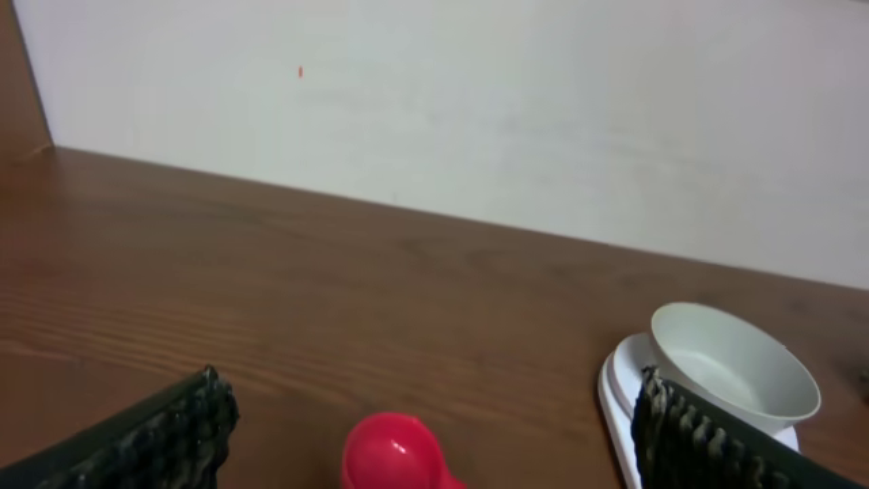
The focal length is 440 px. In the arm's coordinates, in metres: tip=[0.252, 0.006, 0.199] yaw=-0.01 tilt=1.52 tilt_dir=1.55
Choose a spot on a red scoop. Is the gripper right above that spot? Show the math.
Red scoop: at (394, 457)
Where the gripper would land: below the picture
Offset right in the picture ≈ 0.004 m
Offset up in the picture ≈ 0.121 m
Picture right, in the arm's axes = (cos(yaw), sin(yaw)) = (cos(-0.01), sin(-0.01)) = (1.000, -0.010)
Picture up, in the arm's axes = (-sin(yaw), cos(yaw)) = (0.010, 1.000)
Move = offset right * picture right + offset up * picture up = 0.004 * (1.000, -0.010) + 0.121 * (0.010, 1.000) = (0.005, 0.121) m
New position = tip + move = (0.252, 0.006) + (0.005, 0.121) = (0.257, 0.127) m
Length of the move = sqrt(0.005^2 + 0.121^2) = 0.121 m
Lined up (within 0.02 m)? 0.121 >= 0.02, so no
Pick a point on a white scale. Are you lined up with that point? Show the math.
White scale: at (619, 382)
Where the gripper would land: below the picture
Offset right in the picture ≈ 0.177 m
Offset up in the picture ≈ 0.190 m
Picture right, in the arm's axes = (cos(yaw), sin(yaw)) = (cos(-0.01), sin(-0.01)) = (1.000, -0.010)
Picture up, in the arm's axes = (-sin(yaw), cos(yaw)) = (0.010, 1.000)
Move = offset right * picture right + offset up * picture up = 0.177 * (1.000, -0.010) + 0.190 * (0.010, 1.000) = (0.179, 0.188) m
New position = tip + move = (0.252, 0.006) + (0.179, 0.188) = (0.431, 0.194) m
Length of the move = sqrt(0.179^2 + 0.188^2) = 0.260 m
Lined up (within 0.02 m)? 0.260 >= 0.02, so no
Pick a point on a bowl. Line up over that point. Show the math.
Bowl: at (720, 355)
Where the gripper would land: below the picture
Offset right in the picture ≈ 0.274 m
Offset up in the picture ≈ 0.221 m
Picture right, in the arm's axes = (cos(yaw), sin(yaw)) = (cos(-0.01), sin(-0.01)) = (1.000, -0.010)
Picture up, in the arm's axes = (-sin(yaw), cos(yaw)) = (0.010, 1.000)
Move = offset right * picture right + offset up * picture up = 0.274 * (1.000, -0.010) + 0.221 * (0.010, 1.000) = (0.276, 0.218) m
New position = tip + move = (0.252, 0.006) + (0.276, 0.218) = (0.528, 0.224) m
Length of the move = sqrt(0.276^2 + 0.218^2) = 0.352 m
Lined up to begin with (within 0.02 m)? 0.352 >= 0.02, so no
